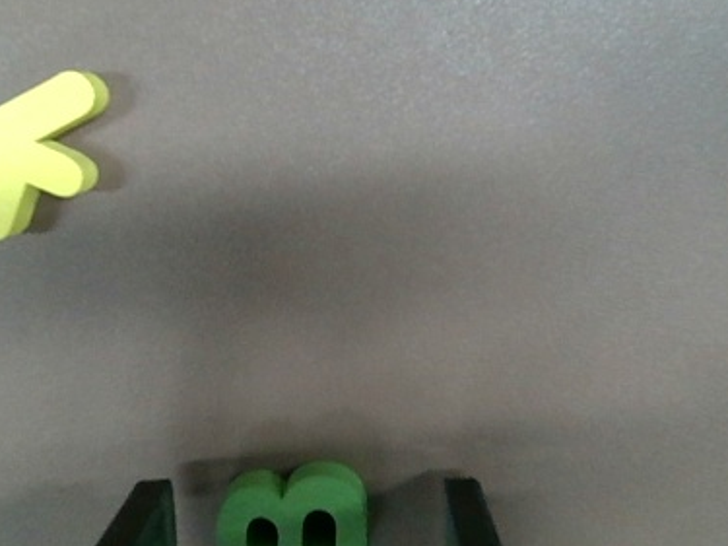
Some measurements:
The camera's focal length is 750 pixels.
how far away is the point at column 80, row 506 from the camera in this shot 16.3 cm
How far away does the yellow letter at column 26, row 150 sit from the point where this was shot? 13.9 cm
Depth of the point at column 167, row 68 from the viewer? 14.2 cm
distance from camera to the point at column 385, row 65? 14.1 cm
